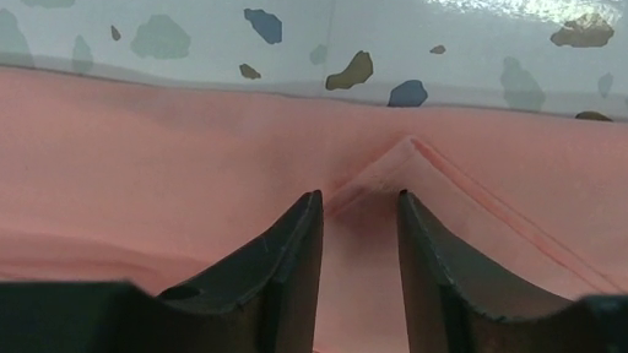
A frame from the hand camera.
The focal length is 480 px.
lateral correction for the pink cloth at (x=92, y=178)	Left: 3.9 inches
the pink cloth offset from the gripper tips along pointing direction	0.9 inches
